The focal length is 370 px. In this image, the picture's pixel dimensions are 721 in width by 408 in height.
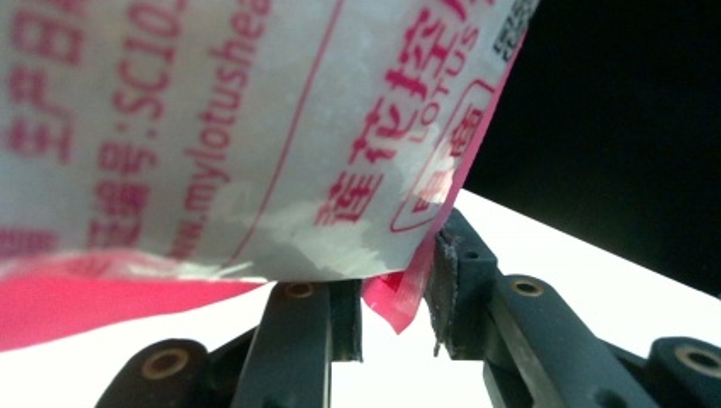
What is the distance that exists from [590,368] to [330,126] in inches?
1.94

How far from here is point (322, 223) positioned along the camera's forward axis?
6.1cm

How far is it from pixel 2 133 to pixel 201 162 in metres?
0.019

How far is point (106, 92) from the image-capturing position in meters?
0.039

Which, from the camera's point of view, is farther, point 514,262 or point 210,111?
point 514,262

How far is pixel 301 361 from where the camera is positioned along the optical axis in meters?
0.054

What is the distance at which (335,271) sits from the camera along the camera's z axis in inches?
2.76

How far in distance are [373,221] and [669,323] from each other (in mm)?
242

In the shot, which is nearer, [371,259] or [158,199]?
[158,199]

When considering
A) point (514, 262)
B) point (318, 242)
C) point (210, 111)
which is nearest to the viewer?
point (210, 111)

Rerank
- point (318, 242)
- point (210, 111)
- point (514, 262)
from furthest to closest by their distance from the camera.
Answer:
point (514, 262) > point (318, 242) > point (210, 111)

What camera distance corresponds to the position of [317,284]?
2.85 inches

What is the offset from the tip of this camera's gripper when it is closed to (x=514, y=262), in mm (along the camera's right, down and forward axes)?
(90, 31, 126)

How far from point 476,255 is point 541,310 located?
1.6 cm

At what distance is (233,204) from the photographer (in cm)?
5.2

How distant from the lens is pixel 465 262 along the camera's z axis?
0.073 meters

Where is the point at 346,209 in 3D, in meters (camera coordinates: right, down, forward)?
(-0.002, 0.001, 0.061)

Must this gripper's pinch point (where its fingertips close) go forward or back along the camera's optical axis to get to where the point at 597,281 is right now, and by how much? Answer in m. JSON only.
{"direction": "forward", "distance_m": 0.122}

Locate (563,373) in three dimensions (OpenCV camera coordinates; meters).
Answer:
(0.028, 0.023, 0.050)

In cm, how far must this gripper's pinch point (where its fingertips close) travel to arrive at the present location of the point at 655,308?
21.1

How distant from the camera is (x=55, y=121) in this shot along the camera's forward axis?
39 millimetres

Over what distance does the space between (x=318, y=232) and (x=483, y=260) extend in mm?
34

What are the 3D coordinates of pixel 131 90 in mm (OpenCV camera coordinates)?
(-24, -12, 39)

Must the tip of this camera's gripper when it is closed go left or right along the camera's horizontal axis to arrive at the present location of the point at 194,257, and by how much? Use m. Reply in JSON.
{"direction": "left", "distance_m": 0.034}

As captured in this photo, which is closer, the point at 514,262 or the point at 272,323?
the point at 272,323

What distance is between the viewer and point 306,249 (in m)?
0.064
